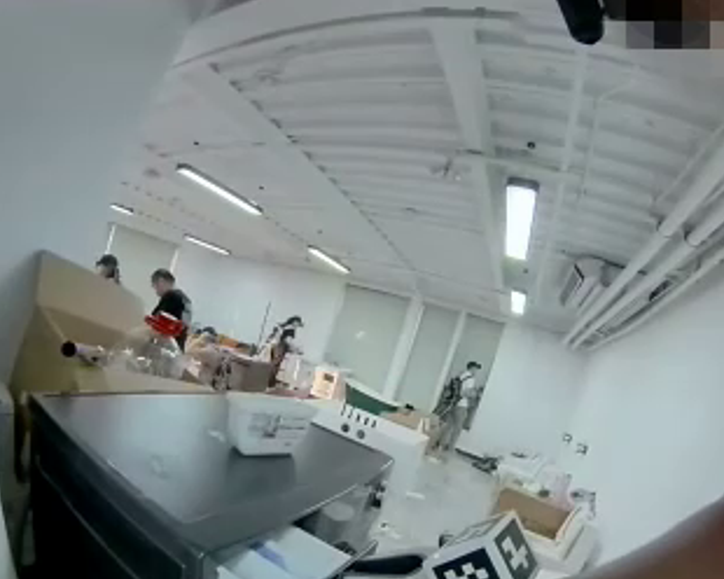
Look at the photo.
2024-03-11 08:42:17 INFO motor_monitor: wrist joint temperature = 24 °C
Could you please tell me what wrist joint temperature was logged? 24 °C
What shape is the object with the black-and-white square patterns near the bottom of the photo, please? It is shaped like a cube or box.
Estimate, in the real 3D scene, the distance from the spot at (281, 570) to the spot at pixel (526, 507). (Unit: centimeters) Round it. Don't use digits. two hundred seventy-one centimetres
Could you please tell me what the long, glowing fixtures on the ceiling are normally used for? They are normally used to light up the room.
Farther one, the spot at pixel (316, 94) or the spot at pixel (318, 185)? the spot at pixel (318, 185)
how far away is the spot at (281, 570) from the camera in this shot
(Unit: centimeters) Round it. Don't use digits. thirty-three centimetres
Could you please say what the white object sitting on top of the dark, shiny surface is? It looks like a white container with printing on its side.
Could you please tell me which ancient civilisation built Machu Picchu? The Inca civilisation
